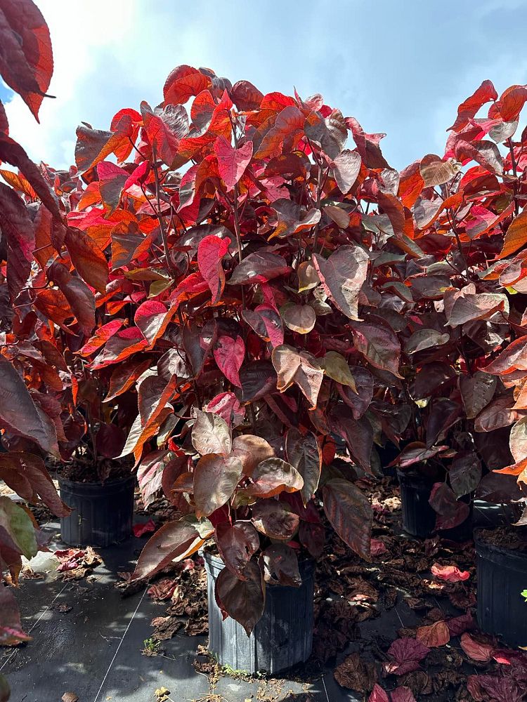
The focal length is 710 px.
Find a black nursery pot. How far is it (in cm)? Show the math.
Location: (269, 632)
Endpoints: (209, 640), (313, 613)
Apparent size = sqrt((313 - 209)**2 + (640 - 613)**2) = 107 px
True size ~ 28.3 cm
Depth = focal length * true size / apparent size = 710 * 28.3 / 107 = 187.8 cm
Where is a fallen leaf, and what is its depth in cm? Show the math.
Location: (405, 656)
Endpoints: (385, 670), (423, 644)
Apparent size = sqrt((423 - 385)**2 + (670 - 644)**2) = 46 px
True size ~ 12.7 cm
Depth = focal length * true size / apparent size = 710 * 12.7 / 46 = 196.0 cm
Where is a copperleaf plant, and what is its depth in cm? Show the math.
Location: (244, 319)
Endpoints: (223, 78), (249, 630)
Apparent size = sqrt((249 - 223)**2 + (630 - 78)**2) = 553 px
True size ~ 126.8 cm
Depth = focal length * true size / apparent size = 710 * 126.8 / 553 = 162.8 cm
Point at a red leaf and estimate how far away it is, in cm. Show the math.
Location: (349, 514)
Endpoints: (334, 479), (369, 559)
Apparent size = sqrt((369 - 334)**2 + (559 - 479)**2) = 87 px
True size ~ 20.7 cm
Depth = focal length * true size / apparent size = 710 * 20.7 / 87 = 168.9 cm
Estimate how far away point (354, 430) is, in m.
1.682
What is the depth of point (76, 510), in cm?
272.8
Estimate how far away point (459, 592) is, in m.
2.321
